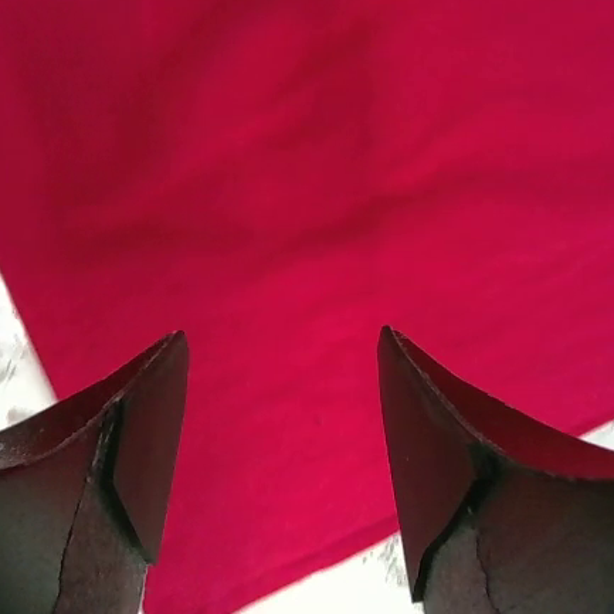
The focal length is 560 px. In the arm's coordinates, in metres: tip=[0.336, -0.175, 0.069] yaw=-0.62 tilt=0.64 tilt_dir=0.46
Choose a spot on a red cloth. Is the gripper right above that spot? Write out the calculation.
Red cloth: at (272, 145)
Where the gripper would land: (229, 281)
Offset right in the image ≈ 0.016 m
Offset up in the image ≈ 0.047 m
Image right, in the arm's axes = (cos(yaw), sin(yaw)) = (cos(-0.62), sin(-0.62)) = (0.814, -0.581)
Image up, in the arm's axes = (-sin(yaw), cos(yaw)) = (0.581, 0.814)
Move = offset right · image right + offset up · image up = 0.016 · (0.814, -0.581) + 0.047 · (0.581, 0.814) = (0.040, 0.029) m
Target = tip + move = (0.336, -0.175) + (0.040, 0.029) = (0.376, -0.146) m
Distance to move = √(0.040² + 0.029²) = 0.049 m
Lined up (within 0.02 m)? 0.049 ≥ 0.02, so no
